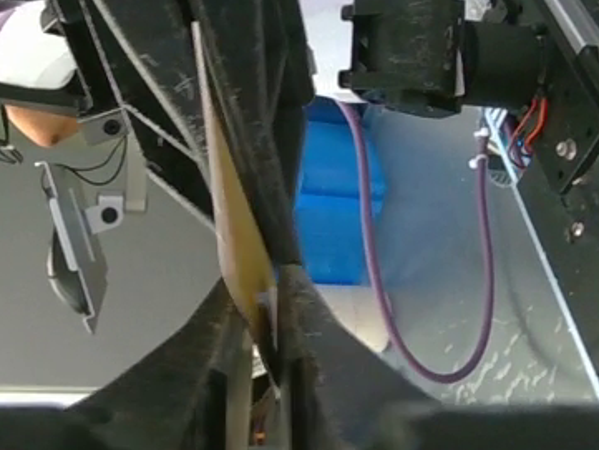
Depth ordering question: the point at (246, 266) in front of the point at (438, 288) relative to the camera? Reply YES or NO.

YES

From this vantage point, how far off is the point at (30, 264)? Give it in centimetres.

249.7 cm, roughly.

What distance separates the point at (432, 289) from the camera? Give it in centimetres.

About 72.6 cm.

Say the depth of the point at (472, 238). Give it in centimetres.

Approximately 64.4 cm.

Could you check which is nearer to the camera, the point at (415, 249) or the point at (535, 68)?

The point at (535, 68) is closest.

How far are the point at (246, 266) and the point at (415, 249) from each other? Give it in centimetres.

Roughly 64.9 cm in a straight line.

